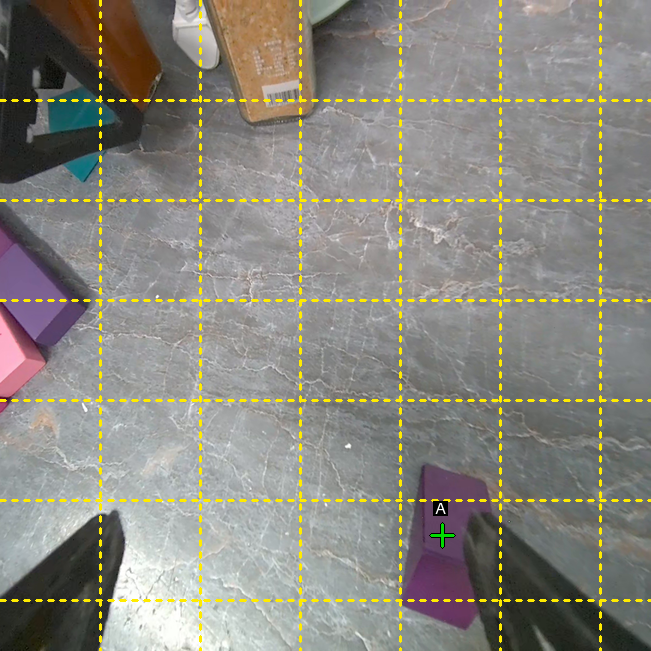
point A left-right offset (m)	right: 0.059
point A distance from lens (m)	0.147
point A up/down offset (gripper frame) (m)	down: 0.049
